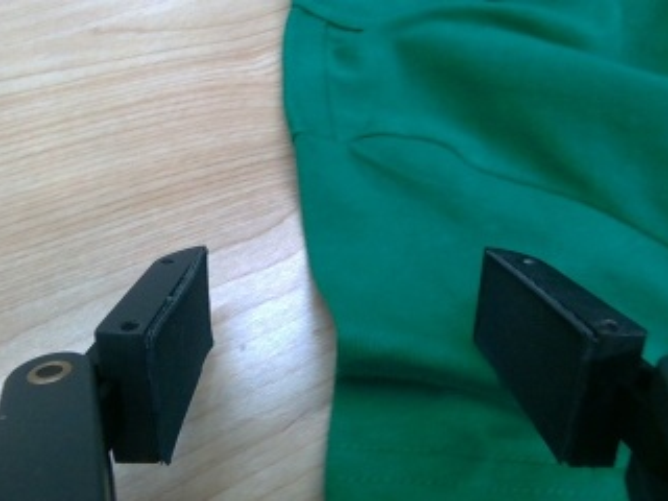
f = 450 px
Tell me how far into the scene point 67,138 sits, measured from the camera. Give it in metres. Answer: 0.134 metres.
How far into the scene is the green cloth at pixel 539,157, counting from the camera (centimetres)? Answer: 12.4 centimetres.
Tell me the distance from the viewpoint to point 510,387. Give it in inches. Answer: 3.2 inches.
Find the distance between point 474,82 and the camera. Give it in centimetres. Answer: 14.1 centimetres.
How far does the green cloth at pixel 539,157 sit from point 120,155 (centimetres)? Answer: 12.0 centimetres.
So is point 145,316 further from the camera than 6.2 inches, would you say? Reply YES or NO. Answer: NO.
